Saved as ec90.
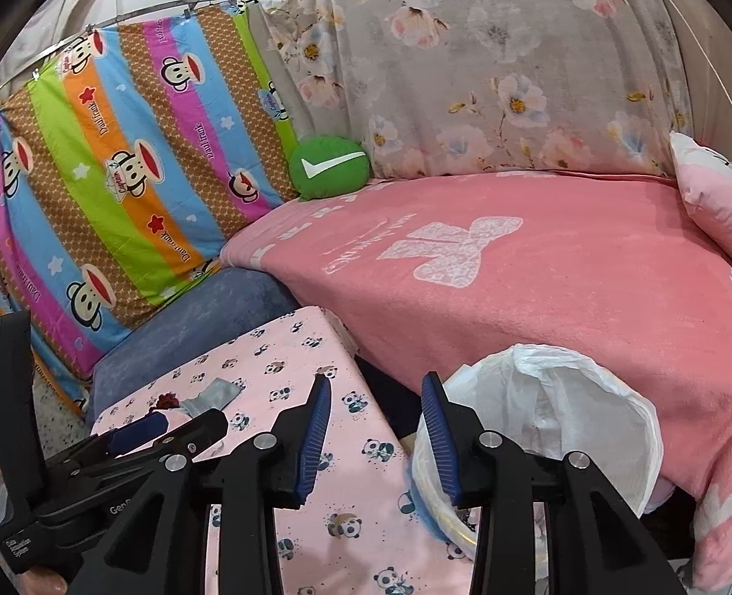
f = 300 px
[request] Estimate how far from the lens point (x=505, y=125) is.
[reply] 74.0 cm
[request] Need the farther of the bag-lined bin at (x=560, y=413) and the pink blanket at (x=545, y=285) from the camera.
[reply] the pink blanket
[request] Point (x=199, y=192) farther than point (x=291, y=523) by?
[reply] 71.3 cm
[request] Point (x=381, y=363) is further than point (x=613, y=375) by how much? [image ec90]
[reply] 36.5 cm
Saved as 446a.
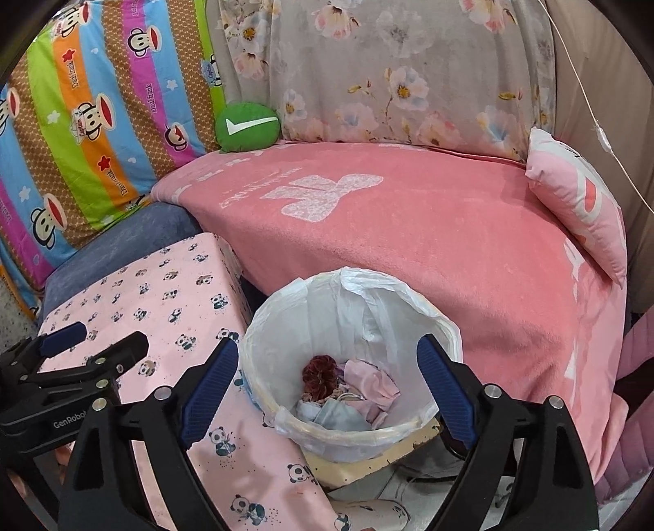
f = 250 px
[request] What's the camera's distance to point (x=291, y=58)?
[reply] 80.2 cm
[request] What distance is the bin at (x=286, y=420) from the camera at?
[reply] 19.4 cm
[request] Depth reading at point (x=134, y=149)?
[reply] 75.4 cm
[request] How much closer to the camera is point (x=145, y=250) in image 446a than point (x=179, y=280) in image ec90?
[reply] 29.3 cm
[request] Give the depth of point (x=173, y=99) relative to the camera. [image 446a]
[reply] 79.7 cm
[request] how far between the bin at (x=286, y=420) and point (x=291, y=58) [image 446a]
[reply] 124.7 cm
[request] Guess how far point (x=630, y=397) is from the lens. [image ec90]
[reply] 21.1 cm
